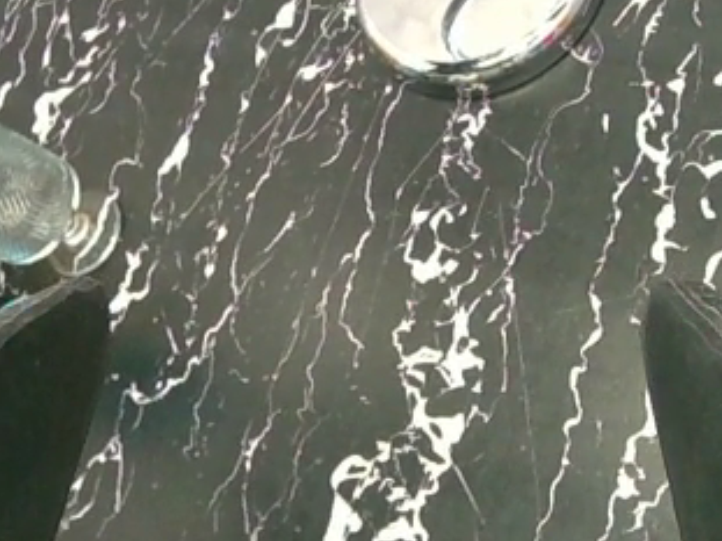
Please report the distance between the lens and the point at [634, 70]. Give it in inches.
17.8

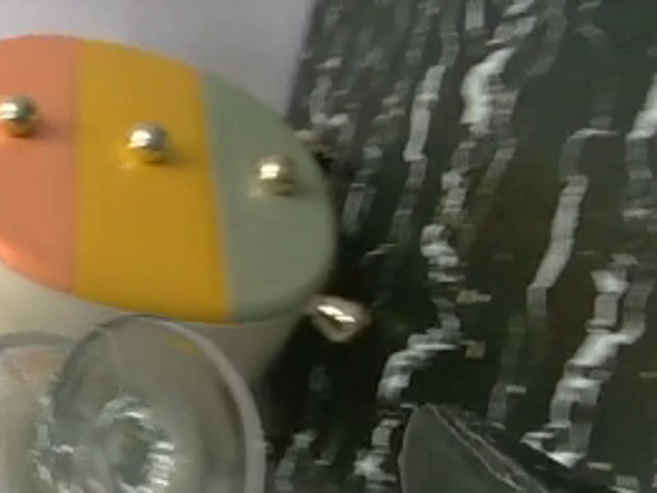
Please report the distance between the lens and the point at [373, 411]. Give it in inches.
21.0

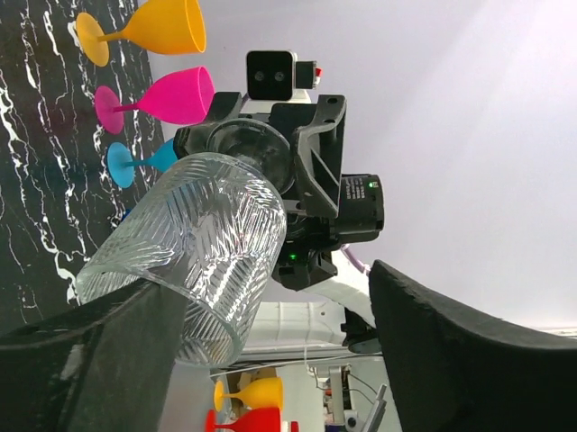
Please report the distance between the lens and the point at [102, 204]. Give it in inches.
20.4

